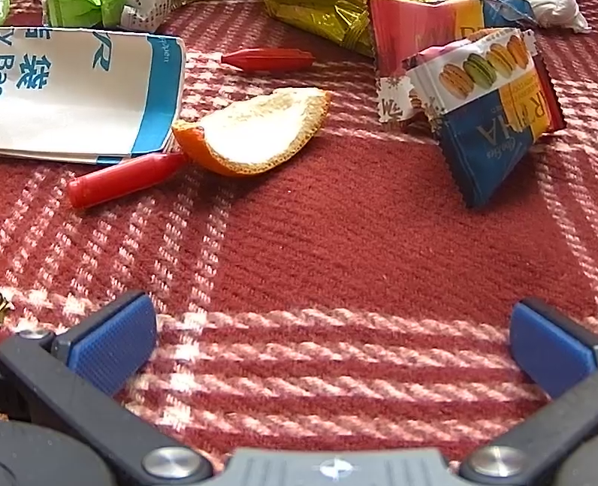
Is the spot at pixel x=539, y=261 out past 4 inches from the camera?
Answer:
Yes
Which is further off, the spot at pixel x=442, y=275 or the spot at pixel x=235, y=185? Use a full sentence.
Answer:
Of the two, the spot at pixel x=442, y=275 and the spot at pixel x=235, y=185, the farther is the spot at pixel x=235, y=185.
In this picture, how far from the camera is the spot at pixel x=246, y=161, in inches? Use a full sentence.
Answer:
The spot at pixel x=246, y=161 appears at a camera distance of 7.7 inches.
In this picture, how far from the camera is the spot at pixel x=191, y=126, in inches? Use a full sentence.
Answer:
From the viewpoint of this photo, the spot at pixel x=191, y=126 is 7.4 inches away.
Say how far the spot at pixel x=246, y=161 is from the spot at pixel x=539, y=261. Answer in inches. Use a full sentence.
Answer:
A string stretched from the spot at pixel x=246, y=161 to the spot at pixel x=539, y=261 would measure 4.2 inches.
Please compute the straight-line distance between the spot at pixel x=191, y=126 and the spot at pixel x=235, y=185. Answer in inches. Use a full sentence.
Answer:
Between the spot at pixel x=191, y=126 and the spot at pixel x=235, y=185, the distance is 1.1 inches.
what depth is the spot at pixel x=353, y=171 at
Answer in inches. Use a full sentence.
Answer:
The distance from the camera to the spot at pixel x=353, y=171 is 8.1 inches.
